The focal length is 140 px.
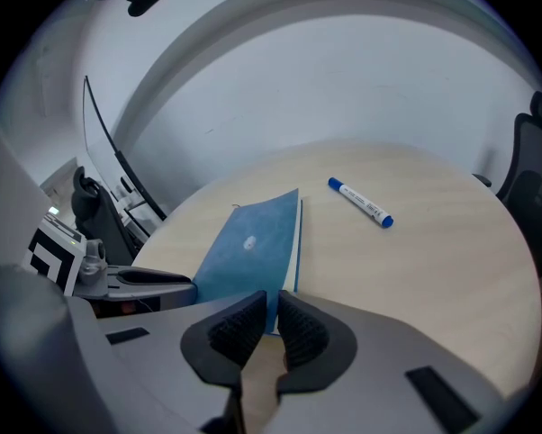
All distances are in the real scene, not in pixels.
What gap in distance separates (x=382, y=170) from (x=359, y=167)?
0.054 metres

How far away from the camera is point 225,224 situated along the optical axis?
268 mm

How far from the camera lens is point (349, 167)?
0.300 m

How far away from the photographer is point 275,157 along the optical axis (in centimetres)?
59.3

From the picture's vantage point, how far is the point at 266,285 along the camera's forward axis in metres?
0.129

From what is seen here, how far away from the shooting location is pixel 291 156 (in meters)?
0.528

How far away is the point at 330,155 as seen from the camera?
15.96 inches

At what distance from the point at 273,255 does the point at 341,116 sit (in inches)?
28.34

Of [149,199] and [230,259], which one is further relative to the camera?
[149,199]

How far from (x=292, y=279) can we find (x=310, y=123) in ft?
2.342

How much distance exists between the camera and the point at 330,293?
11.6cm

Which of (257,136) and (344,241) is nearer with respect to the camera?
(344,241)

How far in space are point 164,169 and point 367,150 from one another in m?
1.437

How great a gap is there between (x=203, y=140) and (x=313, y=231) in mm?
927

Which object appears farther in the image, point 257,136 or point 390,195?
point 257,136

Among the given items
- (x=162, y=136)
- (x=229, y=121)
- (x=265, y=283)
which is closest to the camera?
(x=265, y=283)

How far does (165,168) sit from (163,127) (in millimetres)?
374

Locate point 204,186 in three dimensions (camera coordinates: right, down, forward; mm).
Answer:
(-333, -154, 639)

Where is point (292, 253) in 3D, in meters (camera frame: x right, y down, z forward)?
(0.026, 0.044, 0.160)

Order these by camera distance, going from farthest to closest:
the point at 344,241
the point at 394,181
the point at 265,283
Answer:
the point at 394,181
the point at 344,241
the point at 265,283

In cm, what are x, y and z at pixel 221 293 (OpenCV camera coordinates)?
(-5.6, 8.5, 13.5)

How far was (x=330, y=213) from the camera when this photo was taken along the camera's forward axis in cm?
20.1

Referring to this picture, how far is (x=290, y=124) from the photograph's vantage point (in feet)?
2.012
